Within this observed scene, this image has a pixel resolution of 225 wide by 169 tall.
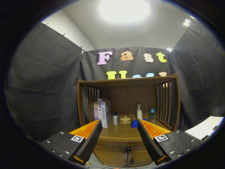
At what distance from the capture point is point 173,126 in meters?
0.26

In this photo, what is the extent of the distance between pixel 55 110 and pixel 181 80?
186.9 cm

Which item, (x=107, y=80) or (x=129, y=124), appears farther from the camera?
(x=129, y=124)

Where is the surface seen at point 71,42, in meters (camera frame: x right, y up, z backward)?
(-0.841, 0.976, -1.148)

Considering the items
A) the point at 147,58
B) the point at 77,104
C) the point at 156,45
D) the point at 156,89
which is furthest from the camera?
the point at 156,45

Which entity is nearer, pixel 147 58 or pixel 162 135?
pixel 162 135

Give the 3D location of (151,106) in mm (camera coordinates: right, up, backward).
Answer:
(354, -236, -618)

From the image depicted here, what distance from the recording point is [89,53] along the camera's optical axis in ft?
4.33

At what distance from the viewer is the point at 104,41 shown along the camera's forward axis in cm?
243.7

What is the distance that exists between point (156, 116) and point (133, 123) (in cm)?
24.9

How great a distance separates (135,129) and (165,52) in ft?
5.49

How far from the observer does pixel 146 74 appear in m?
1.11

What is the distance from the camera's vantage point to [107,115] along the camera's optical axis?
1.786 feet

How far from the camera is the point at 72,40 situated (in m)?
1.50

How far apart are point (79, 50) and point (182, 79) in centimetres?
199.2

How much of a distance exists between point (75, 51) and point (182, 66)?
6.322 ft

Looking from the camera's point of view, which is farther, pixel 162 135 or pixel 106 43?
pixel 106 43

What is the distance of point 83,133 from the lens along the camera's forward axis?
0.287 feet

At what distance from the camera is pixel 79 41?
69.52 inches

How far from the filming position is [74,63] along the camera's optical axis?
1127mm

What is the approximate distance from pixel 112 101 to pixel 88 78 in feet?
2.08

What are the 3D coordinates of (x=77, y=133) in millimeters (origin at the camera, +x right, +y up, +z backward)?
(-55, -82, -83)

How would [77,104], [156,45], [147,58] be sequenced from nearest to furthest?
[77,104] → [147,58] → [156,45]
